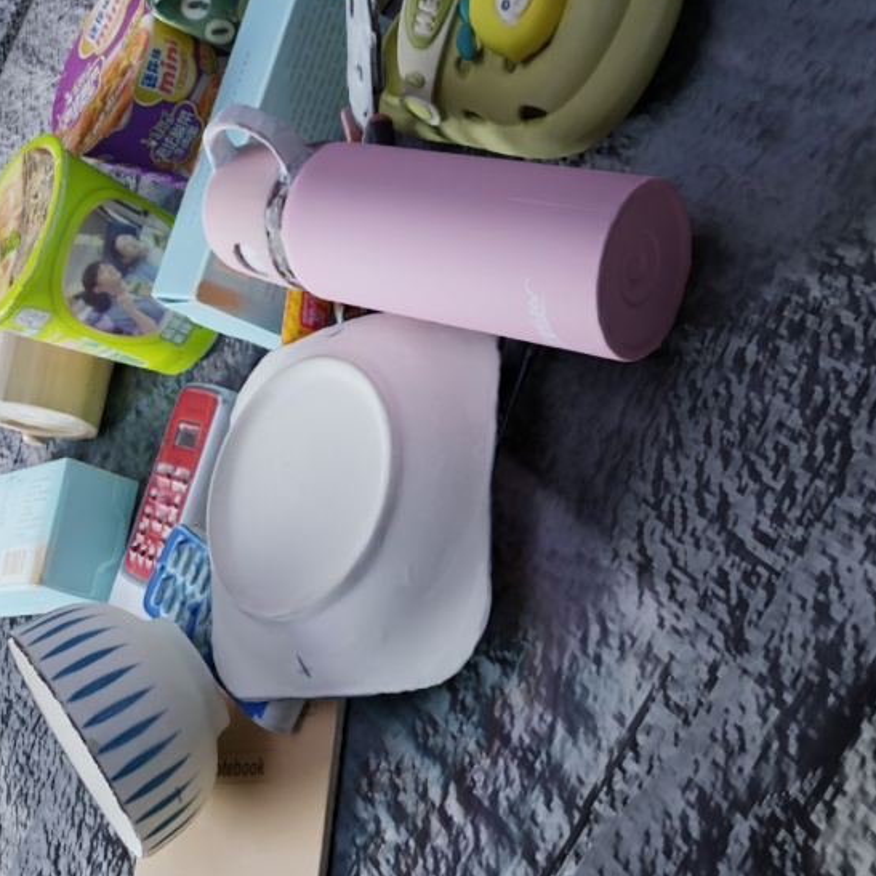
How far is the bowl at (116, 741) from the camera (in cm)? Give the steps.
Edge pixels: (43, 614), (179, 835)
Actual size ≈ 11.6 cm
Apparent size = √((179 − 43)² + (835 − 614)²) = 259 px
Focal length ≈ 1470 px
Depth = focal length × actual size / apparent size = 1470 × 11.6 / 259 = 65.8 cm
